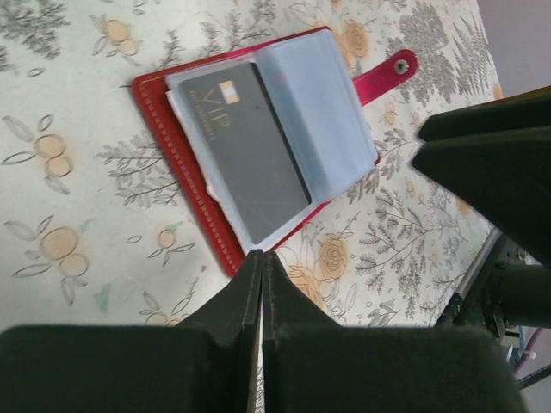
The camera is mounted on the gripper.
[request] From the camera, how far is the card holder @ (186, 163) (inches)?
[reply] 7 inches
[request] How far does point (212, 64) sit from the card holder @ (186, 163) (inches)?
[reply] 2 inches
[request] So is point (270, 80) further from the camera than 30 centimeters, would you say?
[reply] no
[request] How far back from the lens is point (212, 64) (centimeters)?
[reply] 18 centimeters
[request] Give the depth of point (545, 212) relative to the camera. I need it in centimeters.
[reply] 15 centimeters
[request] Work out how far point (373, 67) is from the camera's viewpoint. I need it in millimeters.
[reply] 301 millimeters
